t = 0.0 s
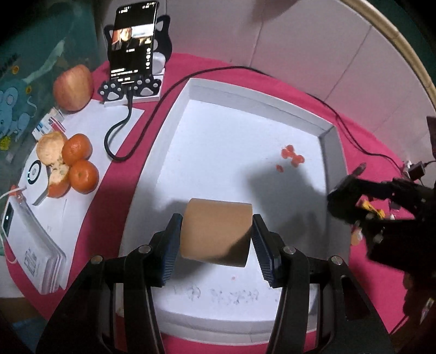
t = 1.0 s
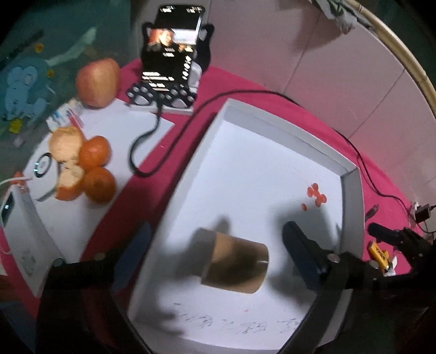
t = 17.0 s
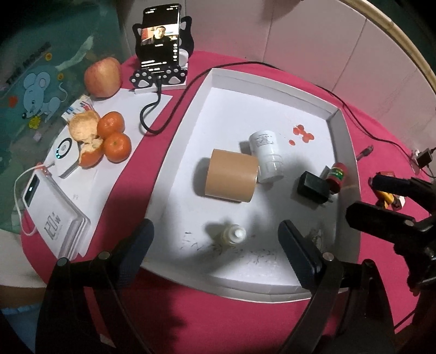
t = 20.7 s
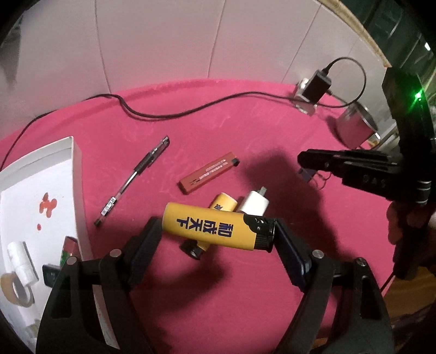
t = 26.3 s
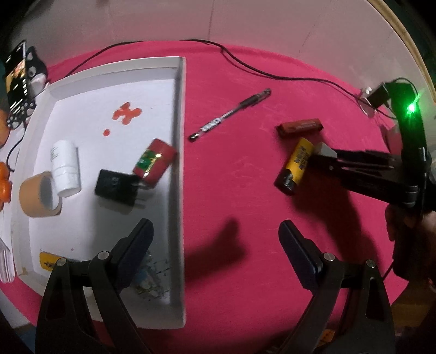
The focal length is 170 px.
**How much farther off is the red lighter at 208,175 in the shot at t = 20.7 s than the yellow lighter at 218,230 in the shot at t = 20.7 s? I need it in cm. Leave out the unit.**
9.2

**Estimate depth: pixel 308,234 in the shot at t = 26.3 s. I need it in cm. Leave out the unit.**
17.5

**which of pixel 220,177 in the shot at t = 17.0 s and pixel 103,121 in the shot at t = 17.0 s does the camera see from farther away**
pixel 103,121 in the shot at t = 17.0 s

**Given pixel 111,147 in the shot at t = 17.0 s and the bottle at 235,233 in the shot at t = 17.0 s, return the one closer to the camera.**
bottle at 235,233 in the shot at t = 17.0 s

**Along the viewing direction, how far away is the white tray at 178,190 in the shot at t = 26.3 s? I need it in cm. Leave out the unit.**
13.8

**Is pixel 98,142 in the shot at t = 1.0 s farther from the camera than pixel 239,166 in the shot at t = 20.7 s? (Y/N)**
N

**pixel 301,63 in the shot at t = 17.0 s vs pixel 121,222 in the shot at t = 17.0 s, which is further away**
pixel 301,63 in the shot at t = 17.0 s

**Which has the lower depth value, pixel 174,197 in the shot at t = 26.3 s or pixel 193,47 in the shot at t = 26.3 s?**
pixel 174,197 in the shot at t = 26.3 s

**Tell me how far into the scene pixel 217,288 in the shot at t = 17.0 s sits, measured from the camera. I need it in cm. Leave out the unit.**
13.6

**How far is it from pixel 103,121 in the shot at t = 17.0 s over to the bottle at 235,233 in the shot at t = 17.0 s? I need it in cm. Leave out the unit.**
22.3

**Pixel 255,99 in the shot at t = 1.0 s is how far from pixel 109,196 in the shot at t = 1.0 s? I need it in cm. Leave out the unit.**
28.6

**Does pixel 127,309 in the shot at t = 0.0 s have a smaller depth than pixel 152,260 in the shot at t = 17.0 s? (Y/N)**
Y

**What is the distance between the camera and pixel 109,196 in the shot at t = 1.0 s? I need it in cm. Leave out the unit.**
15.5

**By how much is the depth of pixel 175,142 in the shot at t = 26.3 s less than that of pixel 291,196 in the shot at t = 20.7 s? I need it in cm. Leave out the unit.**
4.2

